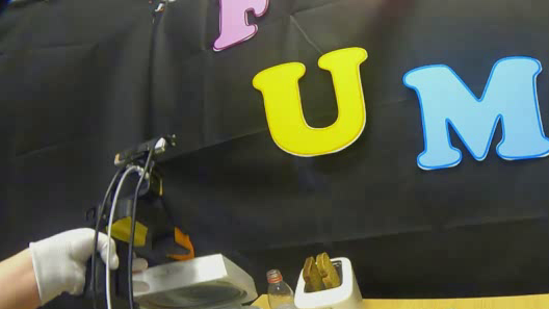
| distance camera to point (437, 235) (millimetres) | 749 |
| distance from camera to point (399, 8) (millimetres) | 806 |
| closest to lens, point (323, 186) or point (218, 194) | point (323, 186) |
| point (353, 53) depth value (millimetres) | 865 |
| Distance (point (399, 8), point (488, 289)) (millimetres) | 907 |
